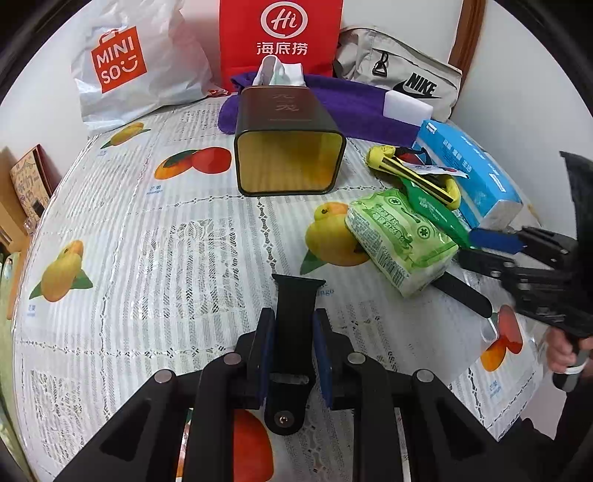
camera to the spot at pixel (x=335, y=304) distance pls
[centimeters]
The camera is 14 centimeters from the spot at pixel (x=335, y=304).

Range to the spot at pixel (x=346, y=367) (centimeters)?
Around 7 centimeters.

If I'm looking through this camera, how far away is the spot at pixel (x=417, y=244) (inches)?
5 inches from the camera.

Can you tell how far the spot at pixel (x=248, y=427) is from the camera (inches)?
Looks like 4 inches.

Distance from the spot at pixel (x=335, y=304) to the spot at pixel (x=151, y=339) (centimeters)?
12 centimeters

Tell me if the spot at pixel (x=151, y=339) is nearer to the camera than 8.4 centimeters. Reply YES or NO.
NO

